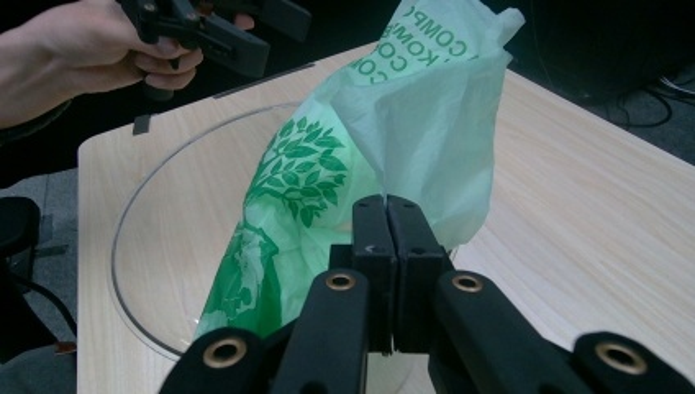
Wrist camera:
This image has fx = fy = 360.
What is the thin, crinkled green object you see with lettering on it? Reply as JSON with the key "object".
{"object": "plastic bag"}
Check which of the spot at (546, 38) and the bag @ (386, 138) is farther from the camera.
the spot at (546, 38)
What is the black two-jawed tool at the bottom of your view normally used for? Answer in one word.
Gripping
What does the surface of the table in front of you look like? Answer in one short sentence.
It has a pale, light-brown wood-grain pattern.
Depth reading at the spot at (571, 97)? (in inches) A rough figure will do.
61in
